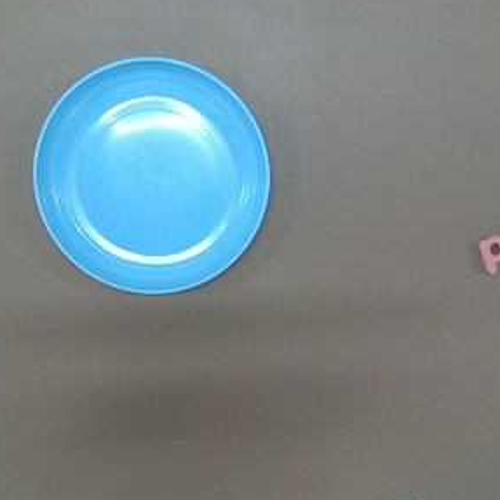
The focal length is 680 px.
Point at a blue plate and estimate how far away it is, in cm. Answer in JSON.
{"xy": [154, 176], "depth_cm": 58.4}
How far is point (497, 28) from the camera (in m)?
0.583
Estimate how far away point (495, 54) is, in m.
0.586
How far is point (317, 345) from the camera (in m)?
0.618
